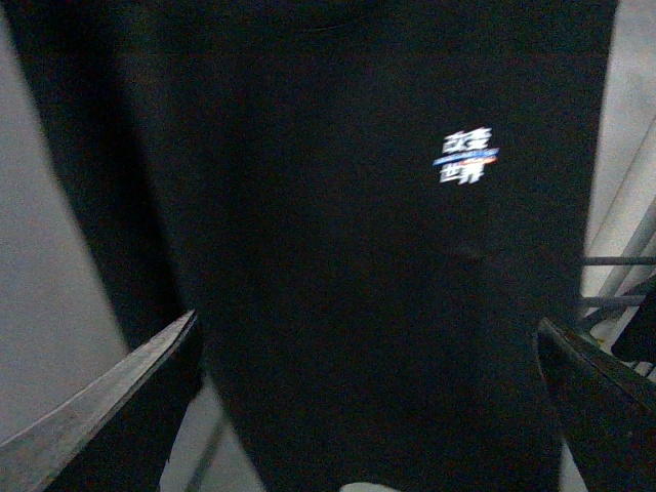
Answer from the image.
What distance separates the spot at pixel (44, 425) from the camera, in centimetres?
6.4 cm
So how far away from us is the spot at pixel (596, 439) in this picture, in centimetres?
8.1 cm
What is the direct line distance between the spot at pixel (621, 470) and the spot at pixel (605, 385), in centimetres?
1.5 cm
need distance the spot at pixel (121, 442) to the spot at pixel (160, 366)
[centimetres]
1.4 cm
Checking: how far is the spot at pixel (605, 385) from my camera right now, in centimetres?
7.8 cm
